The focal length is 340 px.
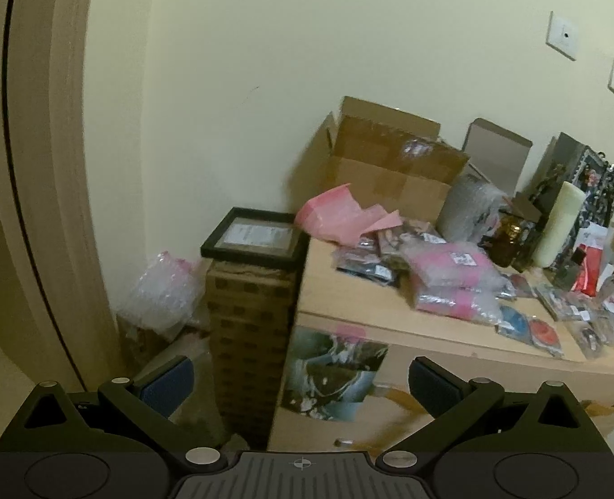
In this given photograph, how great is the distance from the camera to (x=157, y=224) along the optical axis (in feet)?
2.483

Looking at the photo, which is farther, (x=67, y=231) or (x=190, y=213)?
(x=190, y=213)

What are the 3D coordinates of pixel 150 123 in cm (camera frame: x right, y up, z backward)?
(-33.3, 27.9, -63.2)

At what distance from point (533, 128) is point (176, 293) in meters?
0.873

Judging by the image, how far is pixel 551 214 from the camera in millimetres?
479

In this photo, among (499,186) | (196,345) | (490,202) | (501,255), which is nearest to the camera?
(490,202)

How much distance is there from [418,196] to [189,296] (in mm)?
542

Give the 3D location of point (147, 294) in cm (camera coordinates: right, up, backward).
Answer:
(-37.2, -10.0, -71.4)

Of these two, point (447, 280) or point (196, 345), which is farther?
point (196, 345)

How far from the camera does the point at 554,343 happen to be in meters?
0.363

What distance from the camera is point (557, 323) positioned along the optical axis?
1.347 ft

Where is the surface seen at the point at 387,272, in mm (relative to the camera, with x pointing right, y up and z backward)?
(102, -29, -414)

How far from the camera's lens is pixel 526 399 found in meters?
0.074

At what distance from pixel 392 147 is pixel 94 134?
49.8 cm

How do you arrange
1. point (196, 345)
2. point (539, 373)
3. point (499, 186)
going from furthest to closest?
point (196, 345) → point (499, 186) → point (539, 373)

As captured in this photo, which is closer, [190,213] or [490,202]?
[490,202]

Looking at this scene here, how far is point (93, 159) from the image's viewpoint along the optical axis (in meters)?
0.500

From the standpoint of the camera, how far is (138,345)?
70.6cm

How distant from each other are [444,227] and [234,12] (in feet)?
1.801

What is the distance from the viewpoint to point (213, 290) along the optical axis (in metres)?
0.567

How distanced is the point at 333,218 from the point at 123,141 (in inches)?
18.12

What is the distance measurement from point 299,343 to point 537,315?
0.368 metres

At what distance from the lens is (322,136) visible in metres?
0.624
